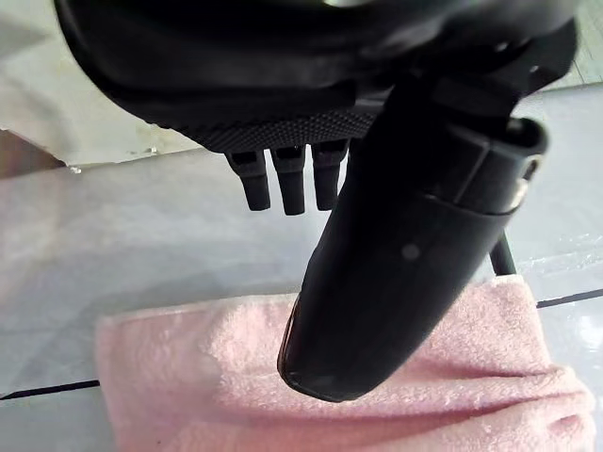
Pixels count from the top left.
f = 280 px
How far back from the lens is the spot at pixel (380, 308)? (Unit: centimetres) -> 5.6 centimetres
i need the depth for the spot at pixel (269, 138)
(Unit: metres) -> 0.075 metres
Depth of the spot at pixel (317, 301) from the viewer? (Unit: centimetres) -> 6.2 centimetres
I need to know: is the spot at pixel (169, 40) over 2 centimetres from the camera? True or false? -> true
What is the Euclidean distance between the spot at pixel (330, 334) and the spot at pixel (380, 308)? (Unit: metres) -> 0.014 metres
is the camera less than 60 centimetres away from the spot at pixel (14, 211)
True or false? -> true
